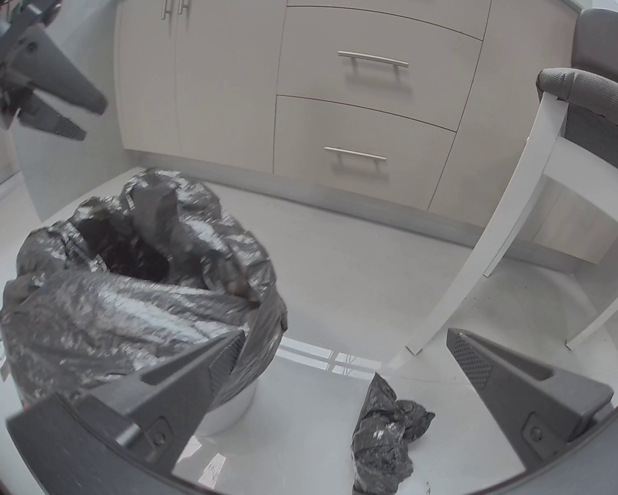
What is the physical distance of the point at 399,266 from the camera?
0.520 m

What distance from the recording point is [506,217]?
162mm

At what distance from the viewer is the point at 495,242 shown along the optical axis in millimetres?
181

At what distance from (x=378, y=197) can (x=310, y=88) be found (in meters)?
0.332

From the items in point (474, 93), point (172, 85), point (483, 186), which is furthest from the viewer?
point (172, 85)

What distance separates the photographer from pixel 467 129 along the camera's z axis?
360 mm

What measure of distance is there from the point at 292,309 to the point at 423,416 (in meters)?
0.282

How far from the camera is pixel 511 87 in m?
0.259

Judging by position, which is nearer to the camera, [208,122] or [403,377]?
[403,377]

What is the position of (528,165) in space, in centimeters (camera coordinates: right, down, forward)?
(20.3, -7.4, 12.6)

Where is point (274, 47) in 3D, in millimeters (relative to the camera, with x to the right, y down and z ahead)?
(-103, -470, 385)

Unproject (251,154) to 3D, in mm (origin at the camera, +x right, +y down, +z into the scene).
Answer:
(-176, -269, 591)

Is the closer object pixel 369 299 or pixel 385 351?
pixel 385 351

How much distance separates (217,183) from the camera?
77.3cm

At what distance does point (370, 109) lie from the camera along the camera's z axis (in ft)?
1.368

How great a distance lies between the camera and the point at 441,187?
18.48 inches

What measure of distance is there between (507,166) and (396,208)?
337mm

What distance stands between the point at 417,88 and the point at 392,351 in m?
0.544

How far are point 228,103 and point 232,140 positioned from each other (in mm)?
107

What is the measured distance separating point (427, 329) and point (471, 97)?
0.492 m

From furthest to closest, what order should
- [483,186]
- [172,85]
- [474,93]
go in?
[172,85], [483,186], [474,93]

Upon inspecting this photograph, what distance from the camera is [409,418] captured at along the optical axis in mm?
202
